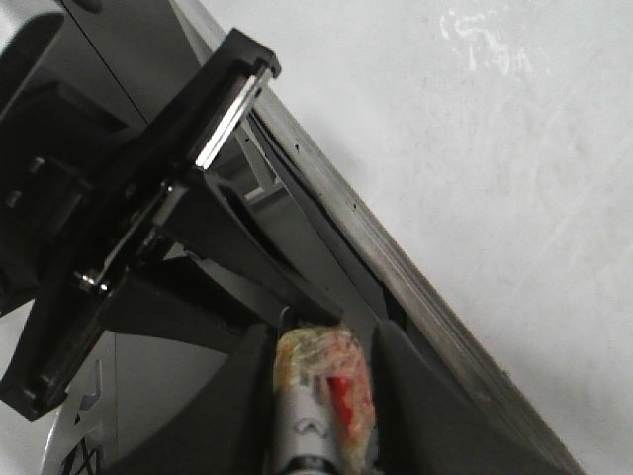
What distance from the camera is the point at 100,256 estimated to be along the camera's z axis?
0.550 feet

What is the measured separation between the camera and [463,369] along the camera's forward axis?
0.225 m

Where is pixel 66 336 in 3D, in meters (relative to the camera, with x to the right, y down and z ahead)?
(-0.089, 0.038, 0.171)

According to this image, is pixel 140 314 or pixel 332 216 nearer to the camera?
pixel 140 314

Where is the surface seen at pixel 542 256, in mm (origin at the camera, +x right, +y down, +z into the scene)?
(94, 12, 206)

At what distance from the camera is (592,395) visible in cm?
19.6

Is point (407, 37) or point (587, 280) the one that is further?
point (407, 37)

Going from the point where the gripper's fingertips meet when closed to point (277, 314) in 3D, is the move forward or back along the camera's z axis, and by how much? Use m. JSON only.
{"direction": "forward", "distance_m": 0.055}

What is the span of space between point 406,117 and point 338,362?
156mm

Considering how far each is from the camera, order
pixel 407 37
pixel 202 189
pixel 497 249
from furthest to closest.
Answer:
pixel 407 37 → pixel 497 249 → pixel 202 189

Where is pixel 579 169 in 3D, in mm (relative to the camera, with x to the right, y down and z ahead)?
(102, -23, 193)

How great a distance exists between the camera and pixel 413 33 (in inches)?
9.59

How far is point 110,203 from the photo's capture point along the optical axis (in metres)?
0.155

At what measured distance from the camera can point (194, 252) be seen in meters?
0.171

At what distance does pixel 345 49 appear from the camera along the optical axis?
11.03 inches

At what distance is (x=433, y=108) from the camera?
0.237m

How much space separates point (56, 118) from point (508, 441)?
0.155 meters

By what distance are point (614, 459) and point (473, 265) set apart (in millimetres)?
92

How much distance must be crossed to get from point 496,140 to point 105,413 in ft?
1.371

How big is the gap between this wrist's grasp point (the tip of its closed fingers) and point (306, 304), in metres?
0.045

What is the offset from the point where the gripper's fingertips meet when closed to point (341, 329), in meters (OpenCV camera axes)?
(0.006, 0.001, 0.041)

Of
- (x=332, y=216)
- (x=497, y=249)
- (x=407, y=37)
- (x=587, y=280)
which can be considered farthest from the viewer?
(x=332, y=216)

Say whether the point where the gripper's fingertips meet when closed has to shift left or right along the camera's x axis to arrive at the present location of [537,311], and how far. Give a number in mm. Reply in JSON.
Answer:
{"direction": "right", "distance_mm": 92}

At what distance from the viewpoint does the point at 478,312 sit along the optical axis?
8.80 inches

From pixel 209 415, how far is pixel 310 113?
9.96 inches

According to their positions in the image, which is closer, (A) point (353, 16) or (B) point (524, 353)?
(B) point (524, 353)

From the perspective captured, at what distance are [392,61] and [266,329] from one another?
0.619ft
